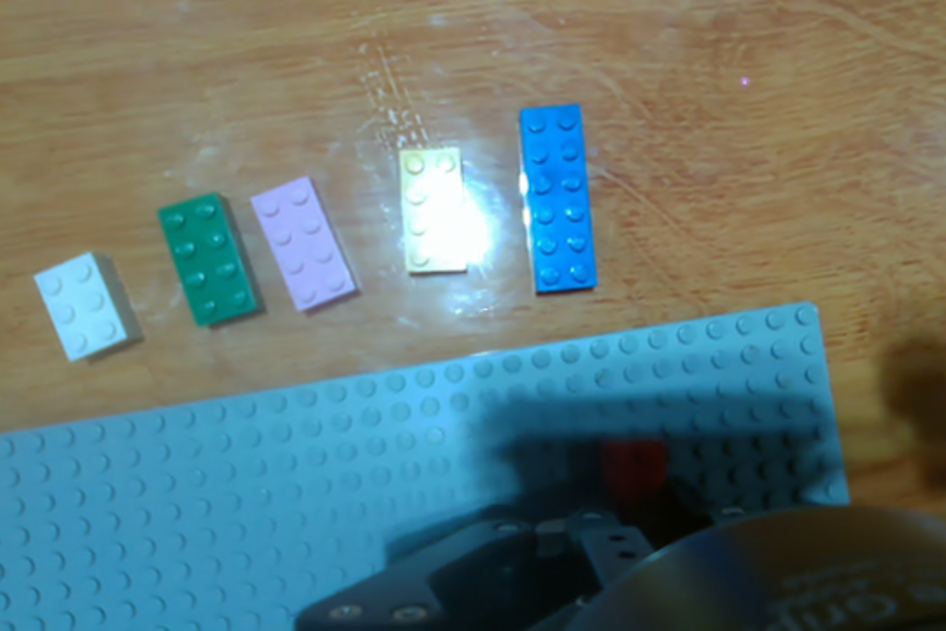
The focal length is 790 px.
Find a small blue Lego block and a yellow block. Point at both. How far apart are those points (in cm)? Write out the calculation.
Small blue Lego block: at (554, 172), depth ≈ 20.9 cm
Yellow block: at (430, 169), depth ≈ 20.9 cm
Difference across the image ≈ 3.3 cm
Depth difference = 20.9 − 20.9 = 0.0 cm
Distance = √(difference across the image² + depth difference²) = √(3.3² + 0.0²) = 3.3 cm
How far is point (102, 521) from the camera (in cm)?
21.1
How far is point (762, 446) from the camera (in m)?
0.215
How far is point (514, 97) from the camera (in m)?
0.217
